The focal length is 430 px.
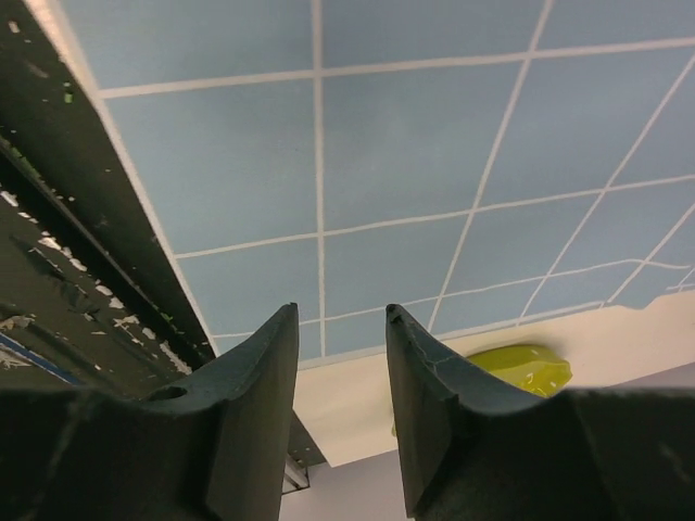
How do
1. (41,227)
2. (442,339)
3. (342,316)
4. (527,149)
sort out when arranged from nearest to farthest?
1. (41,227)
2. (527,149)
3. (342,316)
4. (442,339)

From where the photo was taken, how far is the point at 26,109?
0.148m

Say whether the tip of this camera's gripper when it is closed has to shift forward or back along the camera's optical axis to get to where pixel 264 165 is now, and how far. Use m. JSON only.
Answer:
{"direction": "forward", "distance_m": 0.021}

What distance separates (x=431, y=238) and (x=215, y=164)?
123mm

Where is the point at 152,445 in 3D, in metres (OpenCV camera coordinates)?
(-0.020, 0.019, 0.044)

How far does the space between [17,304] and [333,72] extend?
180mm

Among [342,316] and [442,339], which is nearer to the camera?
[342,316]

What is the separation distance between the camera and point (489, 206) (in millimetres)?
225

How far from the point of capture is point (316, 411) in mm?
410

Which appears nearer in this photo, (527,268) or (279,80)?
(279,80)

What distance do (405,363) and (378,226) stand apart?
0.126 metres

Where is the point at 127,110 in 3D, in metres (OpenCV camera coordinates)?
(-0.073, -0.051, 0.140)

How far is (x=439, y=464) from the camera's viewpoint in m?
0.065

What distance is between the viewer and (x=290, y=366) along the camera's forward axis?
0.119 meters

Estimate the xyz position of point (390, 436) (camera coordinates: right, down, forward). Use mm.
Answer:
(56, 228, 550)

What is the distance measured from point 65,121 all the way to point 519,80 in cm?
17.4

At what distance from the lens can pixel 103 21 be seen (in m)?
0.119

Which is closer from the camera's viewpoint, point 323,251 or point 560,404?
point 560,404

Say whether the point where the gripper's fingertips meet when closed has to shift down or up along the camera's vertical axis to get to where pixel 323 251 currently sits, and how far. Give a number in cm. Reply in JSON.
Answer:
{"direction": "up", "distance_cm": 2.2}

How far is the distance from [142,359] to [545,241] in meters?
0.262

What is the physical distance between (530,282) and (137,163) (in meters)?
0.262

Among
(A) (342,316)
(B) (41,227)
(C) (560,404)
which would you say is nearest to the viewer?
(C) (560,404)

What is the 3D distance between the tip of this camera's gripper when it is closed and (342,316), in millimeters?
131

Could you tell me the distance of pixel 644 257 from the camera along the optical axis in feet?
1.040

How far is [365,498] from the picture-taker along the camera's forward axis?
0.637 meters

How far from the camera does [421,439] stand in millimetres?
79

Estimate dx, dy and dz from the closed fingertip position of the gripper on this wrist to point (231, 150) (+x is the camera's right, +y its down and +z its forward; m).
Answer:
(-0.042, -0.060, 0.012)
